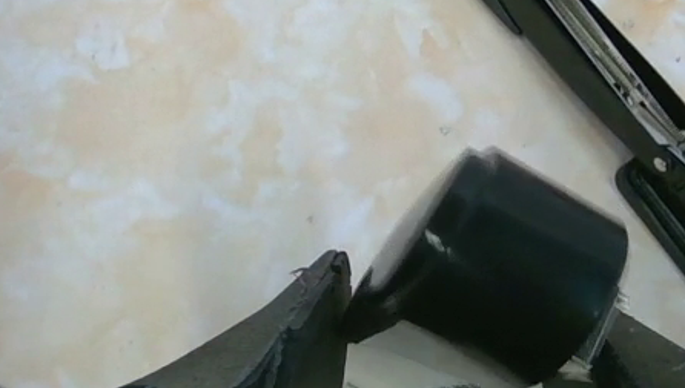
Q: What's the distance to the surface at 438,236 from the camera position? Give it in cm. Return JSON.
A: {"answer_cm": 8.9}
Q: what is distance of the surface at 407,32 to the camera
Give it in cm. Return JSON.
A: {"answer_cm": 27.5}
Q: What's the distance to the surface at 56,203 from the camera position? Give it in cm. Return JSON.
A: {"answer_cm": 25.1}
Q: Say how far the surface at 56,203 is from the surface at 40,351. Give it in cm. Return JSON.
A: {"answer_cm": 5.1}
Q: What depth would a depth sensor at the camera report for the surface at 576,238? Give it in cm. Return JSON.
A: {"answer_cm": 8.9}
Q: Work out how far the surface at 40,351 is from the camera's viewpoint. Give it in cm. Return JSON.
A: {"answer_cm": 23.5}
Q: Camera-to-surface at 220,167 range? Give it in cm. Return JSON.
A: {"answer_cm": 25.6}
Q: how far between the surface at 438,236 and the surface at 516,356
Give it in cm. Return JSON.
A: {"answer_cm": 2.0}
